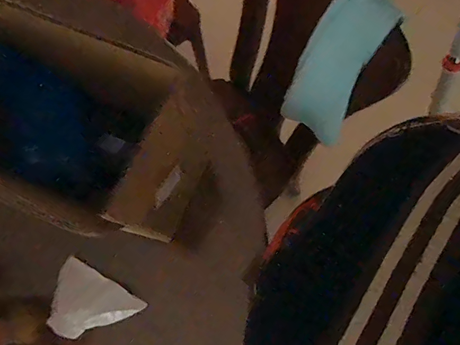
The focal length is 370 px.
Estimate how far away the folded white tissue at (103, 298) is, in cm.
60.3
